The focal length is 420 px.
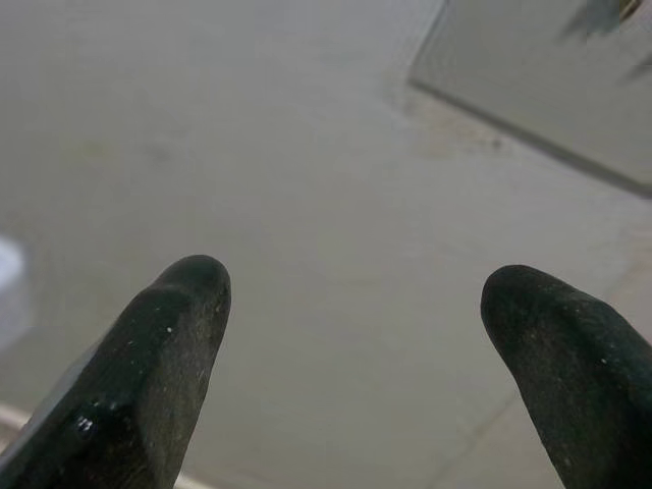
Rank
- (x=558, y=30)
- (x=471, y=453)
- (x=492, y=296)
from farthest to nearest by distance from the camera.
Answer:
1. (x=471, y=453)
2. (x=558, y=30)
3. (x=492, y=296)

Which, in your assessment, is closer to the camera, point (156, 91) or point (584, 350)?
point (584, 350)

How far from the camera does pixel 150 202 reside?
0.48 m

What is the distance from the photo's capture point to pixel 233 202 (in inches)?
18.08

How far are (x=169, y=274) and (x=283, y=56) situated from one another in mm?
340

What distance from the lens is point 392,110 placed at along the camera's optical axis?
38.4cm

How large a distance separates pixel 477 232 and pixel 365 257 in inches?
4.72

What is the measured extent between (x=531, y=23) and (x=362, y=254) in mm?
259

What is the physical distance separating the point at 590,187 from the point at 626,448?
38.8 cm

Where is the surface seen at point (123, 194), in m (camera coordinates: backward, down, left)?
(-0.480, -0.056, 0.242)

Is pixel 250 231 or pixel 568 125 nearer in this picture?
pixel 568 125

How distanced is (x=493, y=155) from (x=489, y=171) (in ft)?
0.05

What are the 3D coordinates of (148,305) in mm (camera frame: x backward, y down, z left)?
(-73, 11, 33)

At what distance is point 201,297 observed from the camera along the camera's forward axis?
8.2 cm

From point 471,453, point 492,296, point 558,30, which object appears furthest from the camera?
point 471,453

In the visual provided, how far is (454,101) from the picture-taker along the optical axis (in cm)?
36.9

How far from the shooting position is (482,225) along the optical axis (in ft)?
1.38

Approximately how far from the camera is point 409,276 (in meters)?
0.46

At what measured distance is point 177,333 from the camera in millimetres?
69

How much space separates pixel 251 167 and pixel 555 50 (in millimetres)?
294

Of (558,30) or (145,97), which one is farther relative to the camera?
(145,97)

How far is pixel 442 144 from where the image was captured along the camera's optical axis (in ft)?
1.28

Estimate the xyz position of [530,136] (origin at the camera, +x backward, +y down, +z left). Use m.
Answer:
(-0.371, -0.095, -0.175)
